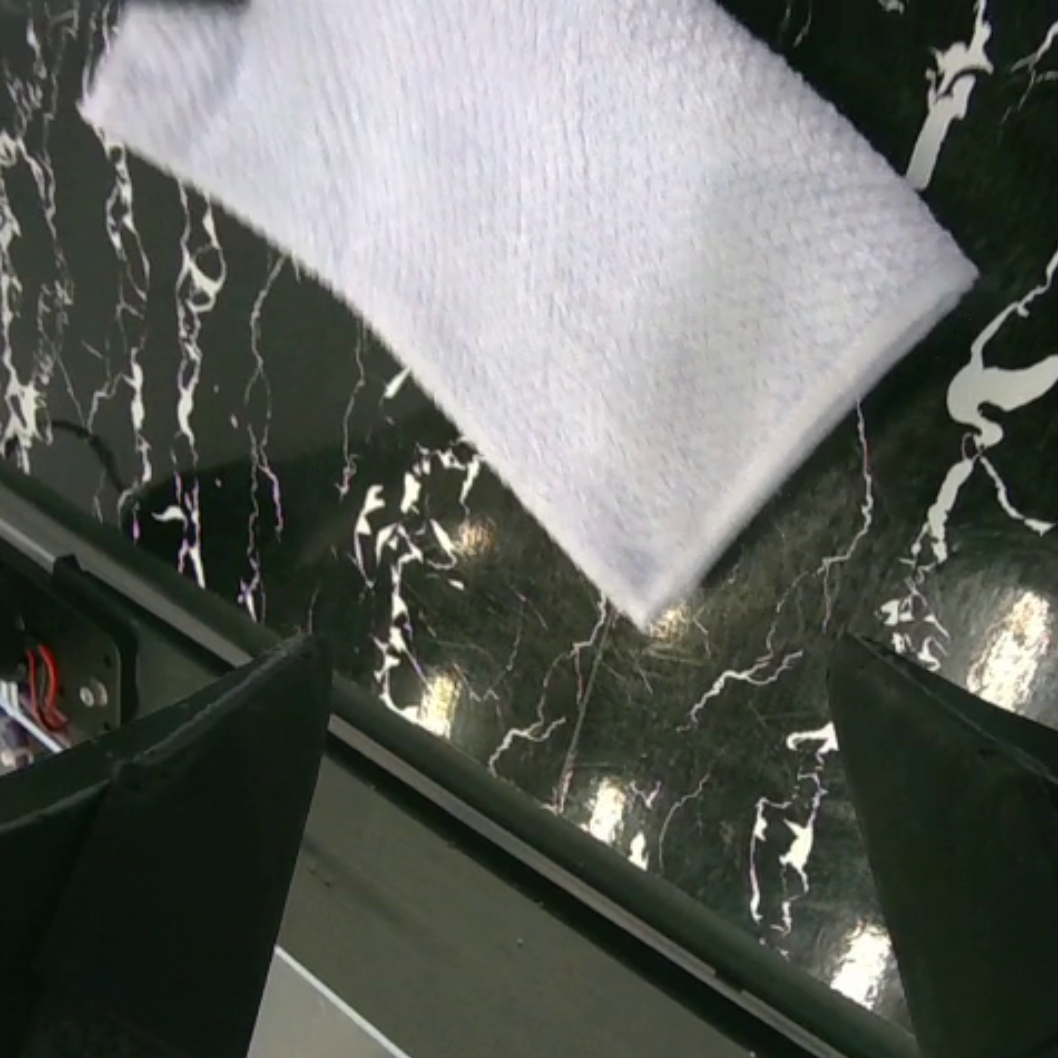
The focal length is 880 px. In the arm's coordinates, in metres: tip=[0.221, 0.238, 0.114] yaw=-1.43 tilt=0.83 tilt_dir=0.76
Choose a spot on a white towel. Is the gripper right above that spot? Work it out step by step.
White towel: at (620, 243)
Where the gripper would land: (789, 541)
Error right in the picture: about -0.042 m
Error up in the picture: about 0.078 m
Picture right, in the arm's axes = (cos(yaw), sin(yaw)) = (cos(-1.43), sin(-1.43)) = (0.140, -0.990)
Picture up, in the arm's axes = (-sin(yaw), cos(yaw)) = (0.990, 0.140)
Move = error right * picture right + error up * picture up = -0.042 * (0.140, -0.990) + 0.078 * (0.990, 0.140) = (0.071, 0.052) m
Target = tip + move = (0.221, 0.238) + (0.071, 0.052) = (0.292, 0.290) m
Distance to move = sqrt(0.071^2 + 0.052^2) = 0.088 m
Lined up (within 0.02 m)? 0.088 >= 0.02, so no
